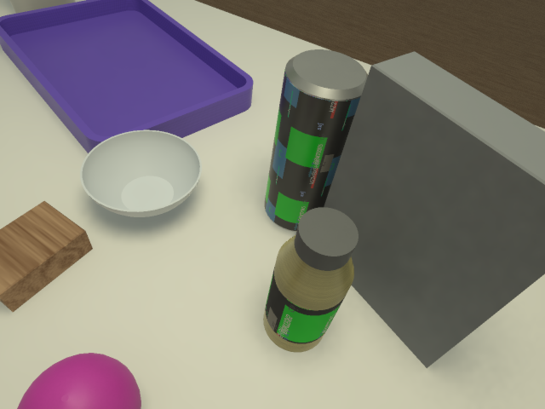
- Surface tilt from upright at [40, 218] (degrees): 90
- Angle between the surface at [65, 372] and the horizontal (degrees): 26
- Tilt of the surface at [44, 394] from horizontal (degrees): 22
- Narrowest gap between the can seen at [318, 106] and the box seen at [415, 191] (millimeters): 8
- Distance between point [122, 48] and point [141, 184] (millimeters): 222
